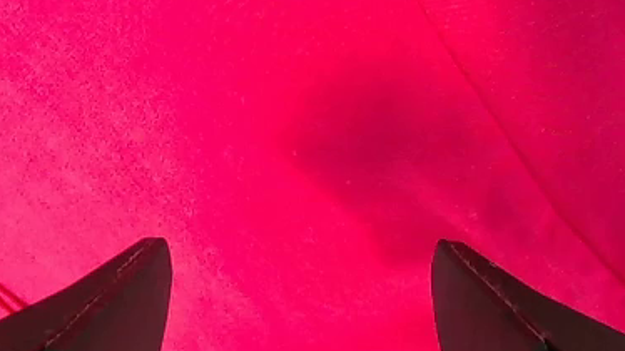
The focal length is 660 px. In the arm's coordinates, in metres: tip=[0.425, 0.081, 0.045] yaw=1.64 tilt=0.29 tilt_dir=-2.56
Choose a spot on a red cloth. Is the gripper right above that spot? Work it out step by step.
Red cloth: pixel (301, 20)
Where the gripper would land: (319, 161)
Gap right in the picture ≈ -0.004 m
Gap up in the picture ≈ 0.039 m
Picture right, in the arm's axes = (cos(yaw), sin(yaw)) = (cos(1.64), sin(1.64)) = (-0.069, 0.998)
Picture up, in the arm's axes = (-sin(yaw), cos(yaw)) = (-0.998, -0.069)
Move = gap right × picture right + gap up × picture up = -0.004 × (-0.069, 0.998) + 0.039 × (-0.998, -0.069) = (-0.039, -0.007) m
Target = tip + move = (0.425, 0.081) + (-0.039, -0.007) = (0.386, 0.074) m
Distance to move = √((-0.039)² + (-0.007)²) = 0.040 m
Lined up (within 0.02 m)? 0.040 ≥ 0.02, so no
